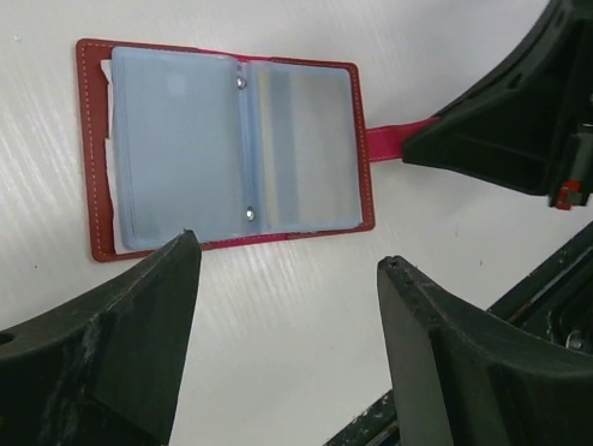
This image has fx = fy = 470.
Of the point at (209,302) and the point at (360,363), the one in front from the camera's view is the point at (209,302).
In this image, the depth of the point at (472,432) is roughly 6.8 cm.
A straight line from the point at (209,302) to the point at (273,417) would be 7.7 cm long.
In camera coordinates, the point at (517,295) has a depth of 38.1 cm.
The camera sees the point at (329,233) at a depth of 28.4 cm.
